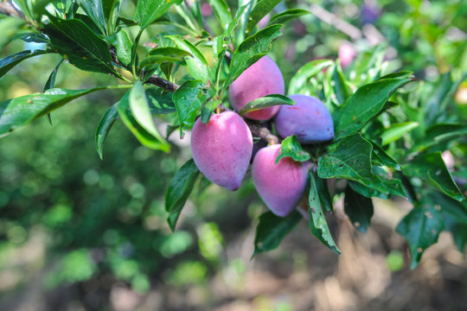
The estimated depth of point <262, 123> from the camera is 31.6 centimetres.
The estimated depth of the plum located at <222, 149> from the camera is 25.3 centimetres.
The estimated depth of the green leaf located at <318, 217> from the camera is 25.5 centimetres.
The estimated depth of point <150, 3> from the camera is 23.9 centimetres.
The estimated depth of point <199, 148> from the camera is 25.8 centimetres.
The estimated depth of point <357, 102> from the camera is 29.1 centimetres.
